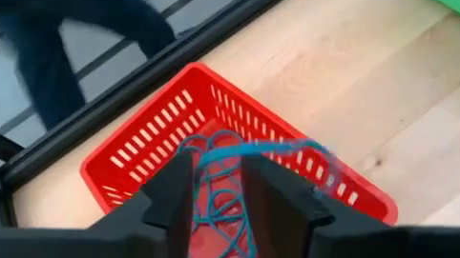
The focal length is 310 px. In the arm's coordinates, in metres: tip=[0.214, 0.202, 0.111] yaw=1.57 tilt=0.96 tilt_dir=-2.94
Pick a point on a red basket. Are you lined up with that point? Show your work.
Red basket: pixel (164, 134)
Spot straight below the gripper: (252, 237)
Offset right in the image: about -0.054 m
Offset up in the image: about 0.073 m
Image right, in the arm's axes = (cos(yaw), sin(yaw)) = (cos(1.57), sin(1.57)) = (0.001, 1.000)
Image up, in the arm's axes = (-sin(yaw), cos(yaw)) = (-1.000, 0.001)
Move = offset right * image right + offset up * image up = -0.054 * (0.001, 1.000) + 0.073 * (-1.000, 0.001) = (-0.073, -0.054) m
Target = tip + move = (0.214, 0.202) + (-0.073, -0.054) = (0.141, 0.148) m
Length of the move = sqrt((-0.073)^2 + (-0.054)^2) = 0.091 m
Lined up (within 0.02 m)? 0.091 >= 0.02, so no
